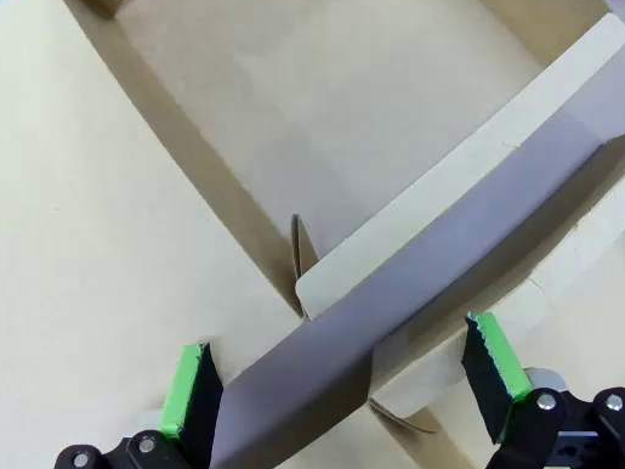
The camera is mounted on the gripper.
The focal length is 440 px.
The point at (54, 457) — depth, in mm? 141 mm.
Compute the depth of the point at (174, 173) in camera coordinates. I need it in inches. 6.5 in.
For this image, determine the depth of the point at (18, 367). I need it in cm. 14.6 cm.
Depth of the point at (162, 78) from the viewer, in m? 0.255 m.
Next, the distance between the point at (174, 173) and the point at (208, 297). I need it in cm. 5.0 cm.
